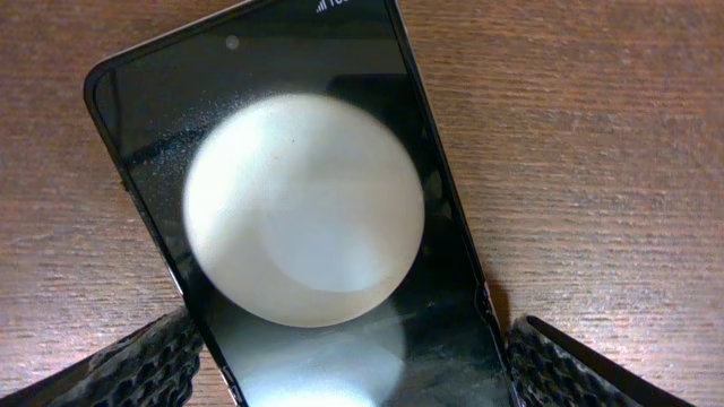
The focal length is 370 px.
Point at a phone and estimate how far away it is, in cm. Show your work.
Pixel: (411, 354)
Opposite edges: (170, 269), (451, 180)
Size in the image = √((451 − 170)² + (269 − 180)²) = 295 px
True size ≈ 7.2 cm
Depth = focal length × true size ÷ size in the image = 370 × 7.2 ÷ 295 = 9.0 cm
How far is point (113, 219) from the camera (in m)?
0.096
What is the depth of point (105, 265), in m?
0.098
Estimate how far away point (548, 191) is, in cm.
9.6
